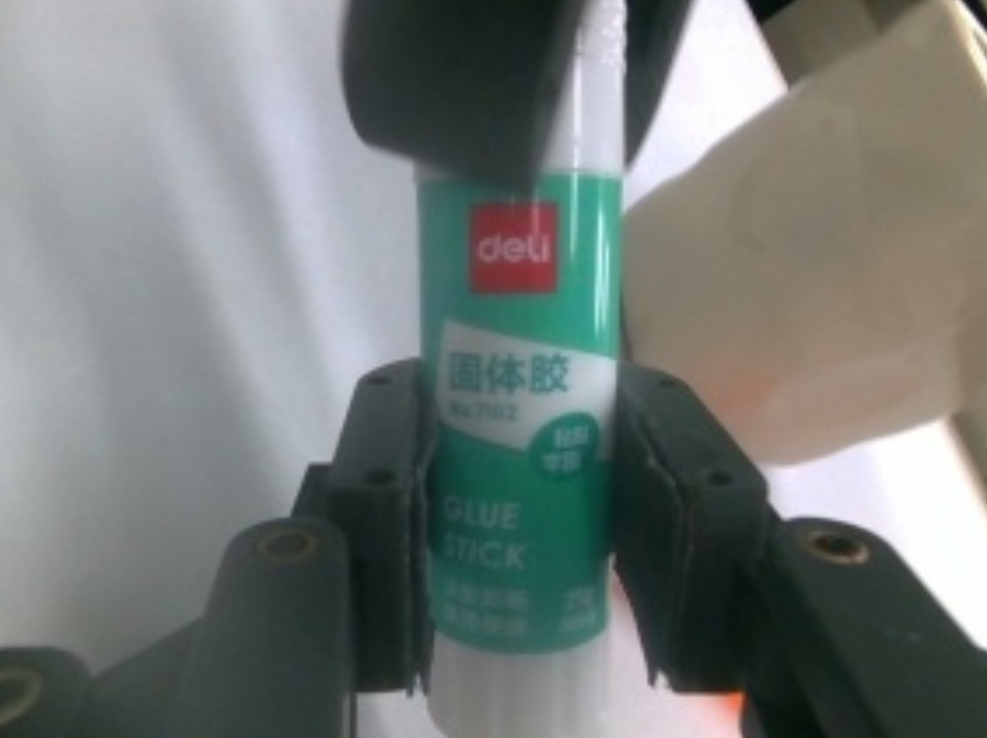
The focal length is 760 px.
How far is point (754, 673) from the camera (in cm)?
7.0
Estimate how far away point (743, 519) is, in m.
0.070
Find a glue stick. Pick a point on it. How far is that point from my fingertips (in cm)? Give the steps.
Where the fingertips would meet: at (510, 421), depth ≈ 11.2 cm
Glue stick: at (519, 246), depth ≈ 8.1 cm
Forward = object depth − fingertip depth = 8.1 − 11.2 = -3.1 cm
Right of the fingertips ≈ -0.1 cm
Down from the fingertips ≈ -2.0 cm
Total distance = √(forward² + right² + down²) = √((-3.1)² + (-0.1)² + (-2.0)²) = 3.7 cm
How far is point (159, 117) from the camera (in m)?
0.159
